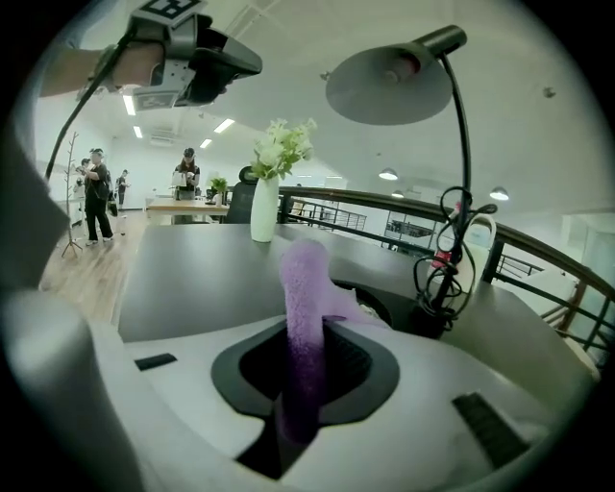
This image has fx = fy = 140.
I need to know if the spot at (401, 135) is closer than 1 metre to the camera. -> No
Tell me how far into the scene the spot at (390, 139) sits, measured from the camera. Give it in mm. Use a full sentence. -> The spot at (390, 139) has a depth from the camera of 3309 millimetres.
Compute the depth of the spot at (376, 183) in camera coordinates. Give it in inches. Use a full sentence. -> The spot at (376, 183) is at a depth of 252.4 inches.
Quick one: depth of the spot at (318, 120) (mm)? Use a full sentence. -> The estimated depth of the spot at (318, 120) from the camera is 2714 millimetres.
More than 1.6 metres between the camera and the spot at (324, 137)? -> Yes
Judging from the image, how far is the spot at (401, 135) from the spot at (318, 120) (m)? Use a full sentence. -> The estimated distance from the spot at (318, 120) to the spot at (401, 135) is 2.263 metres.
